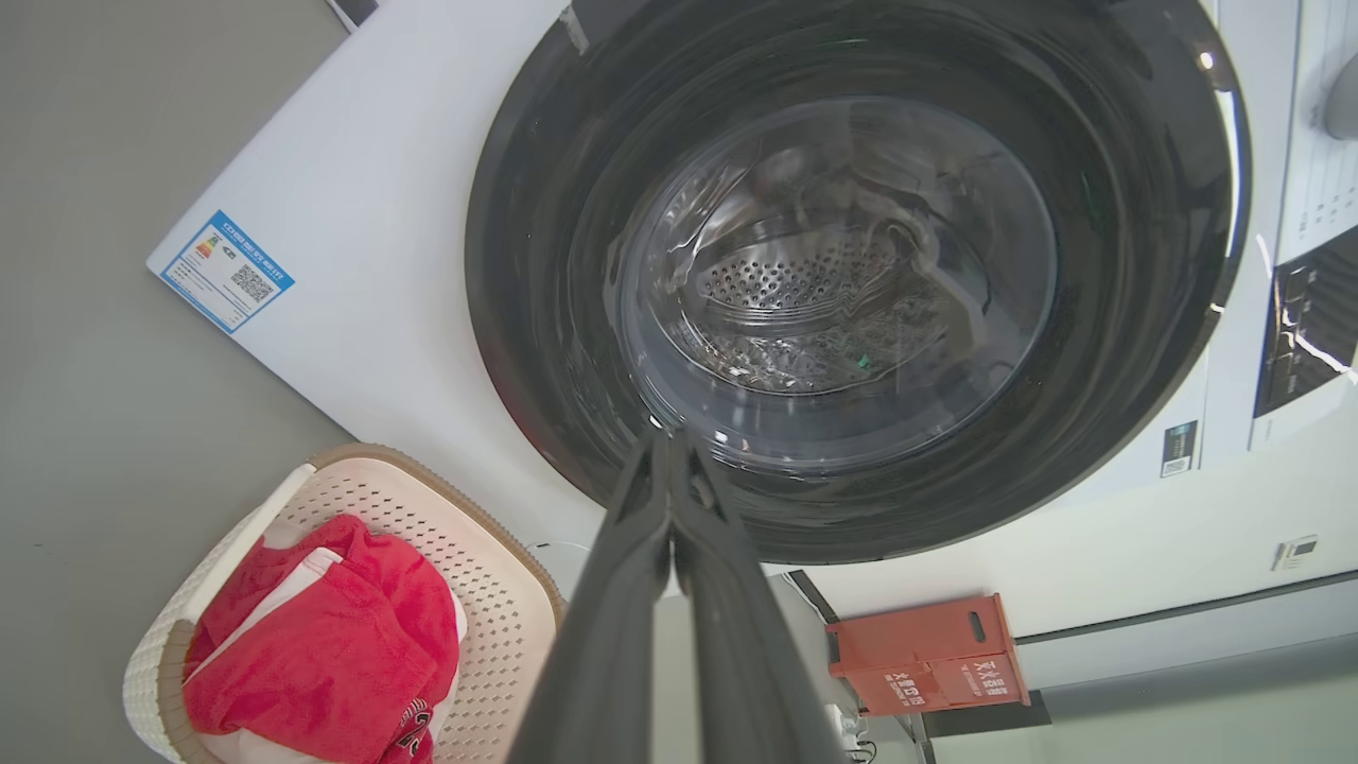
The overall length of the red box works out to 0.42 metres.
